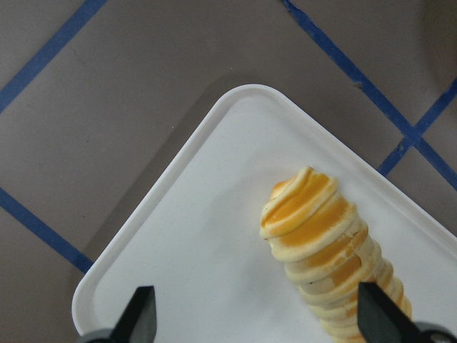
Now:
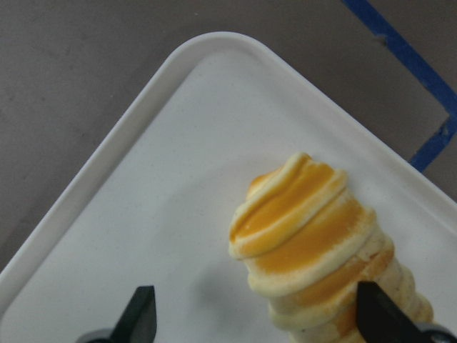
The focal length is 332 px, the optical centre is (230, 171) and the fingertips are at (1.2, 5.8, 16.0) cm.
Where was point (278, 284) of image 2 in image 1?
[295, 253]
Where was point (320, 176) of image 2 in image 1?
[320, 183]
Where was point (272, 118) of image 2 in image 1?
[285, 141]
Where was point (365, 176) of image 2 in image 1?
[348, 180]
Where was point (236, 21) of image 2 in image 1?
[258, 72]
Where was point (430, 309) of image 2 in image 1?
[391, 267]
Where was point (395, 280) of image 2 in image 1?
[369, 249]
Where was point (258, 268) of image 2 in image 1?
[281, 243]
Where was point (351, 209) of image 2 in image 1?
[341, 203]
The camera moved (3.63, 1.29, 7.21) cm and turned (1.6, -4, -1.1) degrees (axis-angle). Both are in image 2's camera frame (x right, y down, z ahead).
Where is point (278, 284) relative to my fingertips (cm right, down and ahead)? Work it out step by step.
In image 1: (295, 253)
Lens distortion: small
Corrected for the turn = (295, 253) rotated by (-1.6, 4, 1.1) degrees = (318, 266)
Disparity in x = 318 - 278 = 40 px
Pixels from centre = 318 - 230 = 88 px
Depth = (focal length × move right - pixels from centre × move ahead) / disparity = (332 × 3.63 - 88 × 7.21) / 40 = (1205.16 - 634.48) / 40 = 570.68 / 40 = 14.3 cm
Right of the camera = (x - centre x) × depth / focal length = (278 - 230) × 14.3 / 332 = 2.1 cm
Down from the camera = (y - centre y) × depth / focal length = (284 - 171) × 14.3 / 332 = 4.9 cm
From the fingertips = (right, down, depth) - fingertips = (2.1, 4.9, 14.3) - (1.2, 5.8, 16.0) = (0.9, -0.9, -1.7) cm
Between the fingers? maybe
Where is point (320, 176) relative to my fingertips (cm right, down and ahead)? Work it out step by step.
In image 1: (320, 183)
Lens distortion: small
Corrected for the turn = (320, 183) rotated by (-1.6, 4, 1.1) degrees = (345, 195)
Disparity in x = 345 - 320 = 25 px
Pixels from centre = 345 - 230 = 115 px
Depth = (focal length × move right - pixels from centre × move ahead) / disparity = (332 × 3.63 - 115 × 7.21) / 25 = (1205.16 - 829.15) / 25 = 376.01 / 25 = 15.0 cm
Right of the camera = (x - centre x) × depth / focal length = (320 - 230) × 15.0 / 332 = 4.1 cm
Down from the camera = (y - centre y) × depth / focal length = (176 - 171) × 15.0 / 332 = 0.2 cm
From the fingertips = (right, down, depth) - fingertips = (4.1, 0.2, 15.0) - (1.2, 5.8, 16.0) = (2.9, -5.6, -1.0) cm
Between the fingers? no
